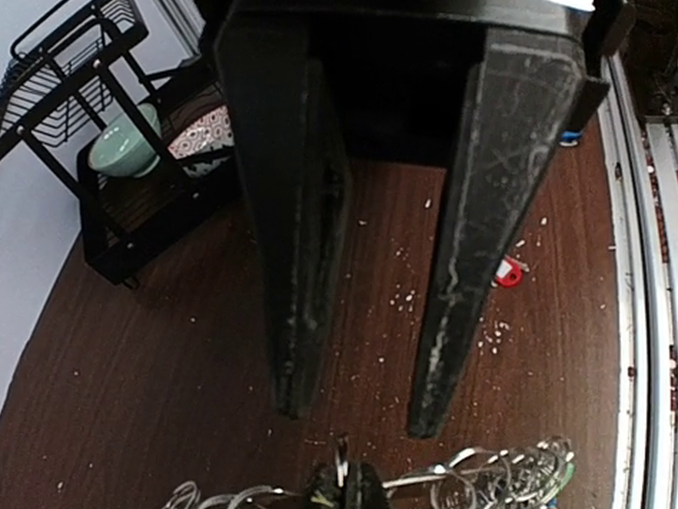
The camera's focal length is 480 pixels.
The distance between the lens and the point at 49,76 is 0.563m.
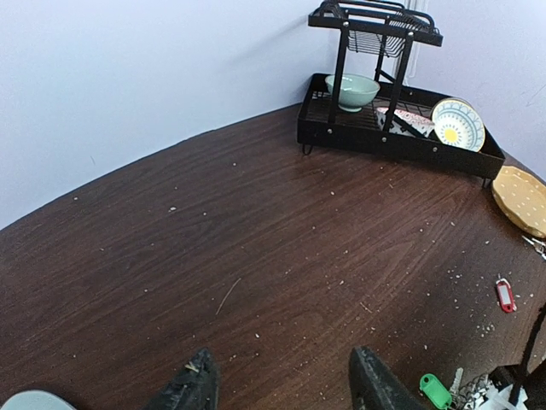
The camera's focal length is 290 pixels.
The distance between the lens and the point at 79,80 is 0.361m.
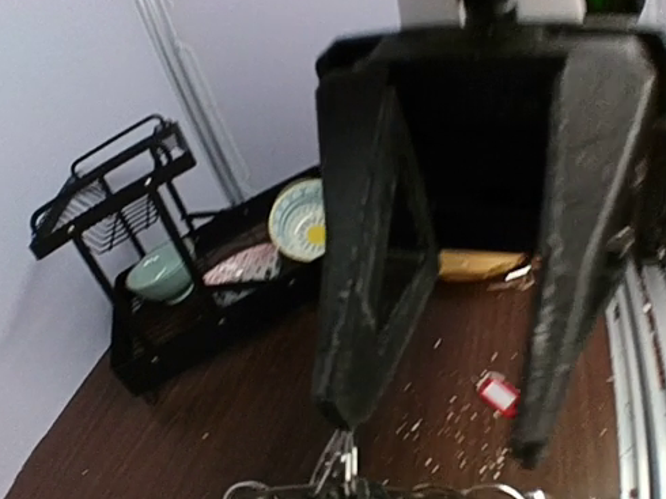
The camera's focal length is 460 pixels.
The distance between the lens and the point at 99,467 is 0.462m.
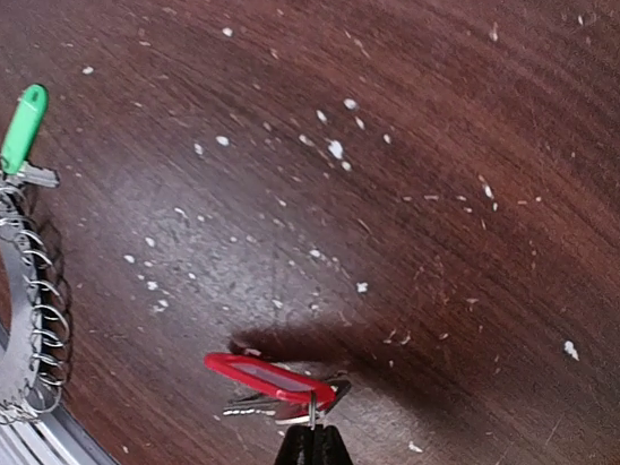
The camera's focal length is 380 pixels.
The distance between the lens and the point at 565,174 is 0.102m.
